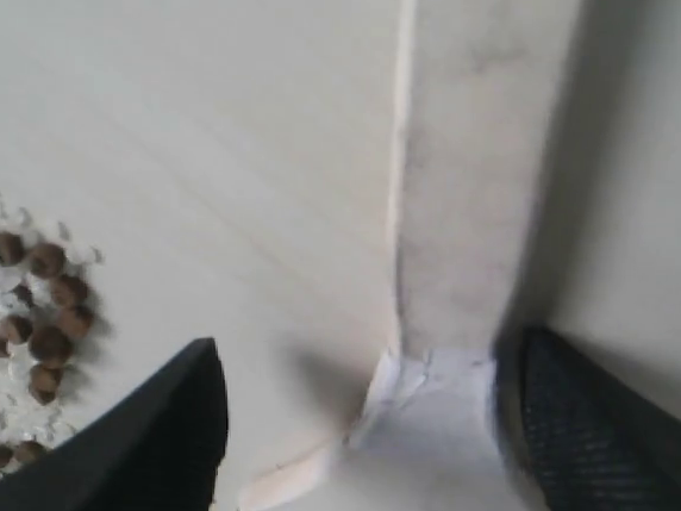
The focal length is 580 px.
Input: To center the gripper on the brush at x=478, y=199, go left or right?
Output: Right
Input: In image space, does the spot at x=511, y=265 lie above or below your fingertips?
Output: Above
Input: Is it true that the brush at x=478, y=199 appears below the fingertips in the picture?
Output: No
